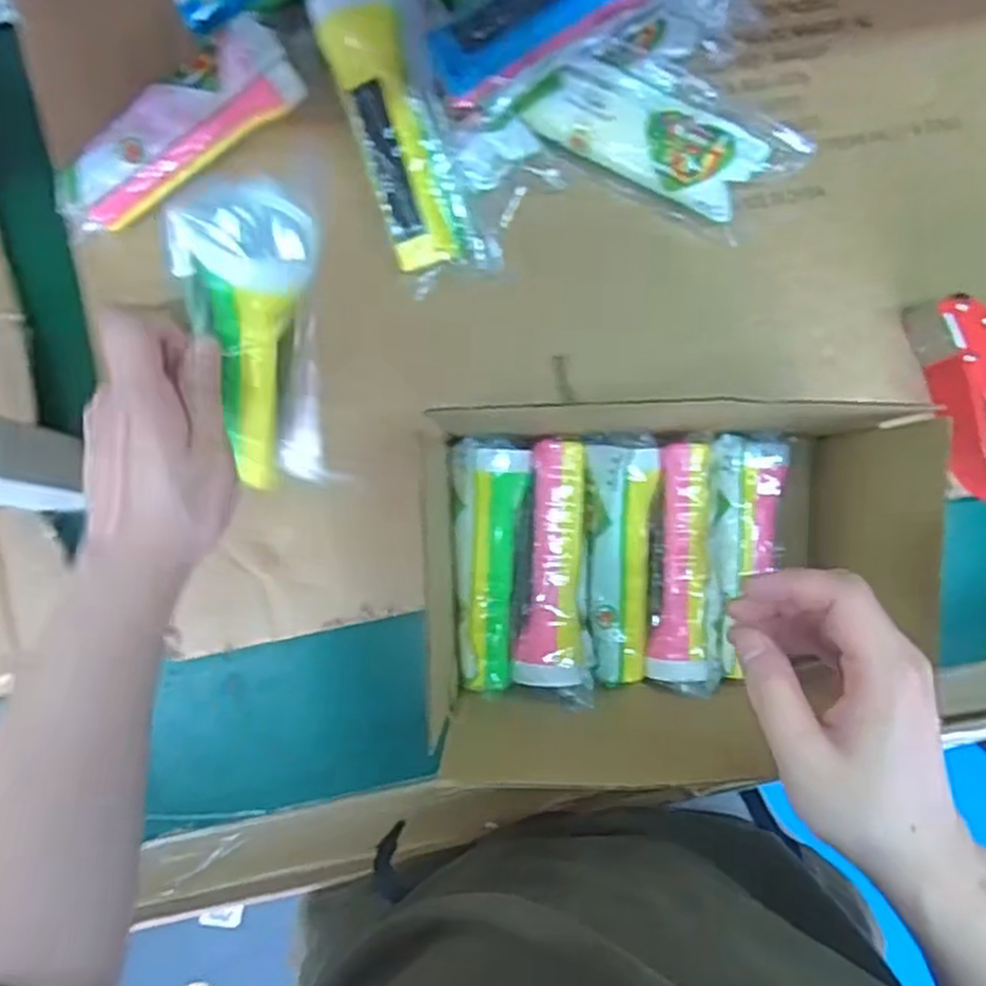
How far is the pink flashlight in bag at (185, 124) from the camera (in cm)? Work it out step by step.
Opposite edges: (63, 207), (285, 49)
Real size ~ 17.5 cm
Size in the image = sqrt((285 - 63)**2 + (207 - 49)**2) = 272 px
Focal length ~ 820 px
Distance from the camera = focal length * real size / size in the image = 820 * 17.5 / 272 = 52.8 cm
